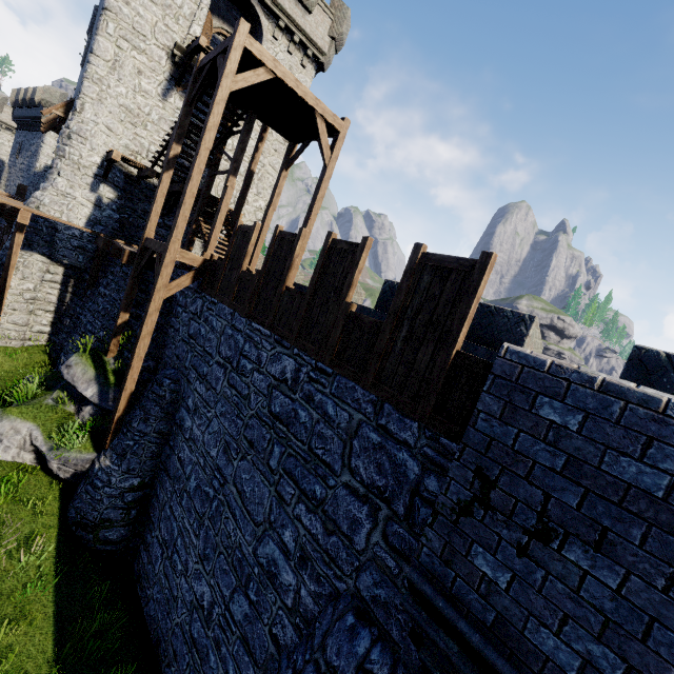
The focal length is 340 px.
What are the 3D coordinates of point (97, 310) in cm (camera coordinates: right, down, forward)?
(-940, -105, 1322)

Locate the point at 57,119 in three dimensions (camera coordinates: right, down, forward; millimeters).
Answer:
(-13845, -10769, 16688)

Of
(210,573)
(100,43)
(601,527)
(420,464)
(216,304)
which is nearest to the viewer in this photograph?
(601,527)

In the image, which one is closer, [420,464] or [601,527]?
[601,527]

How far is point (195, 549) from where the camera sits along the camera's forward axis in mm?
7484

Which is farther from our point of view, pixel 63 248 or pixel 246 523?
pixel 63 248

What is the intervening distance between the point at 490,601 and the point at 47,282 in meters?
18.9

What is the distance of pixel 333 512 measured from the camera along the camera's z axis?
498cm

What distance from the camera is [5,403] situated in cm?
1149

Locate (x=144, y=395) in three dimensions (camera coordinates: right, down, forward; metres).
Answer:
(-5.62, 1.71, 9.86)

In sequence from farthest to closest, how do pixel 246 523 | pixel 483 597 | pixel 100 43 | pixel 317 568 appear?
pixel 100 43, pixel 246 523, pixel 317 568, pixel 483 597

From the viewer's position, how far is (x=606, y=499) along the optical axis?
8.41ft

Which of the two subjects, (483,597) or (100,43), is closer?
(483,597)

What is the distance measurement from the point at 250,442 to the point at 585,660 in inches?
221

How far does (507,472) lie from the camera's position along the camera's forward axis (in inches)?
121

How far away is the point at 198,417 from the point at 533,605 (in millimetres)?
7788

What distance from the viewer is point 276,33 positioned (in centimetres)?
1820

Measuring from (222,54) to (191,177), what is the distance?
373 centimetres

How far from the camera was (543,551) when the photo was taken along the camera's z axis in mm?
2770

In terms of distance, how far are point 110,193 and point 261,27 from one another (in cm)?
1191

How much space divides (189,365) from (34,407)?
538 cm

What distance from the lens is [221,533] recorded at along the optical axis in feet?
22.6

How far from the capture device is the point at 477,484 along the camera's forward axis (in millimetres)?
3227
